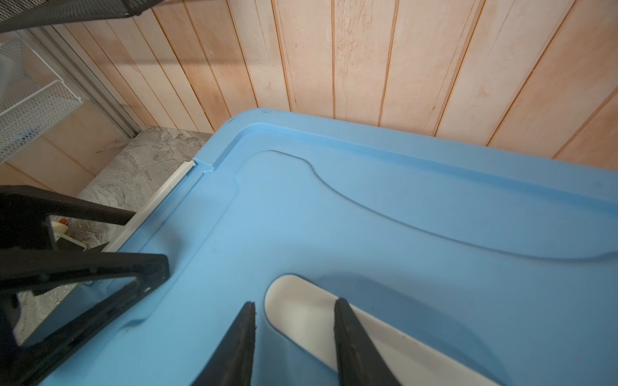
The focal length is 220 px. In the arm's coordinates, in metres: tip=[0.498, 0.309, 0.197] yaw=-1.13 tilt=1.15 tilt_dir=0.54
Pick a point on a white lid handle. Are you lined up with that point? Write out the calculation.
White lid handle: at (301, 321)
Spot straight below the gripper: (292, 313)
Offset right in the image ≈ 0.004 m
Offset up in the image ≈ -0.003 m
Image right, in the arm's axes = (cos(yaw), sin(yaw)) = (cos(-1.13), sin(-1.13)) = (0.427, -0.904)
Image up, in the arm's axes = (-sin(yaw), cos(yaw)) = (0.904, 0.427)
Move = offset right × image right + offset up × image up = 0.004 × (0.427, -0.904) + (-0.003) × (0.904, 0.427) = (-0.001, -0.005) m
New position = tip + move = (0.498, 0.309) + (-0.001, -0.005) = (0.497, 0.304) m
Distance to move = √((-0.001)² + (-0.005)²) = 0.005 m
Lined up (within 0.02 m)? 0.005 < 0.02, so yes
